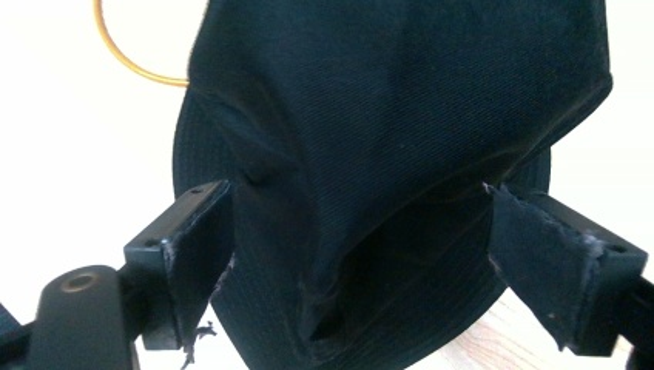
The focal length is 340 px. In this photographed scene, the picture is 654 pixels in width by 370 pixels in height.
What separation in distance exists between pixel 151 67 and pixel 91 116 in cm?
5.7

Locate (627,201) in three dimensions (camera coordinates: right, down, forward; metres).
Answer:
(0.206, 0.011, 0.228)

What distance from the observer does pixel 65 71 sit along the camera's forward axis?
25.2 cm

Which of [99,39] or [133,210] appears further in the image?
[99,39]

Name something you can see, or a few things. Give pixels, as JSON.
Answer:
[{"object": "wire hat stand", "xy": [127, 59]}]

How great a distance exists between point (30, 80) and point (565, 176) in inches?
15.62

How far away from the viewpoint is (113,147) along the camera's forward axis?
9.45 inches

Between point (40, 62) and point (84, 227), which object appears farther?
point (40, 62)

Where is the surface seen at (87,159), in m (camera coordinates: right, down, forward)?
(-0.171, -0.018, 0.238)

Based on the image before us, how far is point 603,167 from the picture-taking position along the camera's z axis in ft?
0.765

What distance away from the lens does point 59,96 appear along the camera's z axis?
24.8 centimetres

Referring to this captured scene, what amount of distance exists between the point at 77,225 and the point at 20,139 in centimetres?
8.1

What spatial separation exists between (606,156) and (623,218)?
0.044 metres

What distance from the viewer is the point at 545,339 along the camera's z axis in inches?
8.23

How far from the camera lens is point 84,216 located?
0.754 ft

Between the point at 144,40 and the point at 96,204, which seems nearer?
the point at 96,204

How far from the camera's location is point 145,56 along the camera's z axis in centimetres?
25.5

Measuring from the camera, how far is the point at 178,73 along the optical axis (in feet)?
0.825
